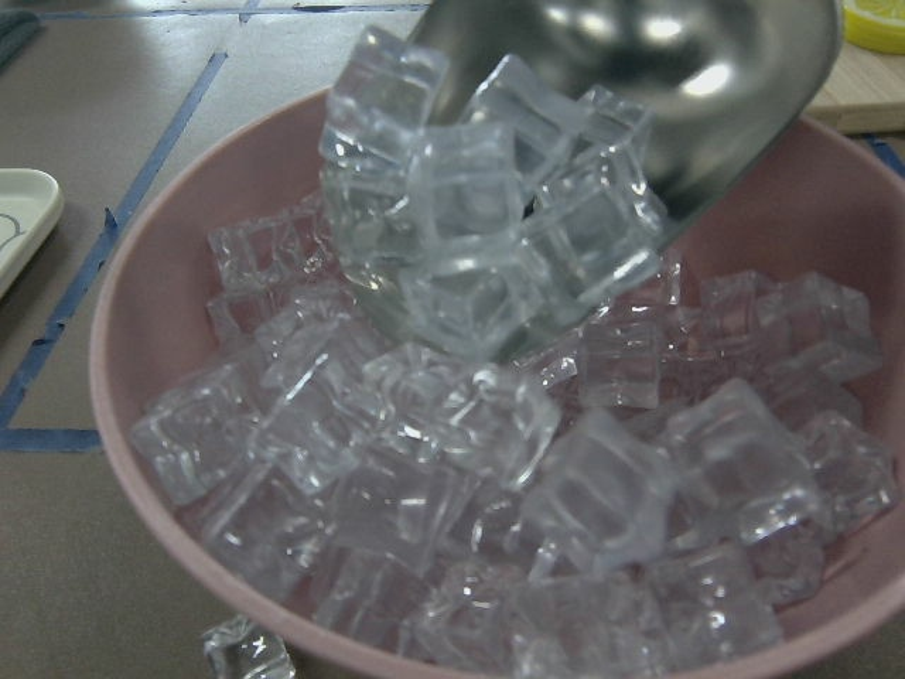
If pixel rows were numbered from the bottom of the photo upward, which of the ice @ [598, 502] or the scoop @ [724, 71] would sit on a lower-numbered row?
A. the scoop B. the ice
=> B. the ice
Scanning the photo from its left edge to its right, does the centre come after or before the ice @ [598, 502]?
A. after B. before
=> B. before
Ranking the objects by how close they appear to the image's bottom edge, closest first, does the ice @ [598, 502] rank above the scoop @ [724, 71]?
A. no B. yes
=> B. yes
